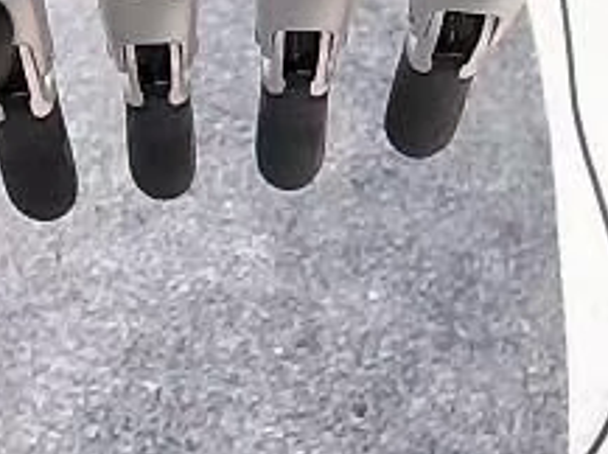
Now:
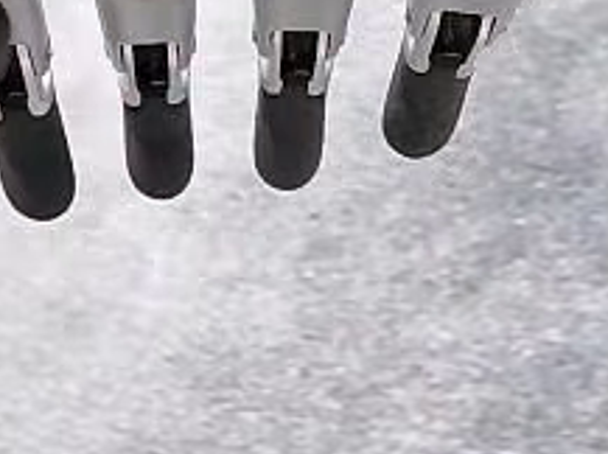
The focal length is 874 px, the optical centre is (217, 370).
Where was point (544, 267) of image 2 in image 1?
[211, 208]
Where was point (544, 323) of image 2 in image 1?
[203, 261]
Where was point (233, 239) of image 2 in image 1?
out of view
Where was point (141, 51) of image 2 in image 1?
on the gripper
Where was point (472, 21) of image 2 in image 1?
on the gripper
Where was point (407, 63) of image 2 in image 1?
on the gripper
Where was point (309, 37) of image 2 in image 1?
on the gripper
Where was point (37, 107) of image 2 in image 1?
on the gripper
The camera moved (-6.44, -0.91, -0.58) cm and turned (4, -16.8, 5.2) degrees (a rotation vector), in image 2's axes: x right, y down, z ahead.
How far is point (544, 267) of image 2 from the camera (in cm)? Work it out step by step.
Same point in image 1: (211, 208)
Lens distortion: small
With the camera's turn undone = (211, 208) rotated by (-4, 16.8, -5.2) degrees = (460, 255)
Shift in x = 460 − 544 = -84 px
Pixels from centre = 460 − 217 = 243 px
Depth = (focal length × move right − pixels from centre × move ahead) ÷ shift = (874 × (-6.44) − 243 × (-0.58)) ÷ (-84) = (-5628.56 − (-140.94)) ÷ (-84) = -5487.62 ÷ (-84) = 65.3 cm
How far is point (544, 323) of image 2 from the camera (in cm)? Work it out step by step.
Same point in image 1: (203, 261)
Lens distortion: small
With the camera's turn undone = (203, 261) rotated by (-4, 16.8, -5.2) degrees = (457, 310)
Shift in x = 457 − 544 = -87 px
Pixels from centre = 457 − 217 = 240 px
Depth = (focal length × move right − pixels from centre × move ahead) ÷ shift = (874 × (-6.44) − 240 × (-0.58)) ÷ (-87) = (-5628.56 − (-139.2)) ÷ (-87) = -5489.36 ÷ (-87) = 63.1 cm
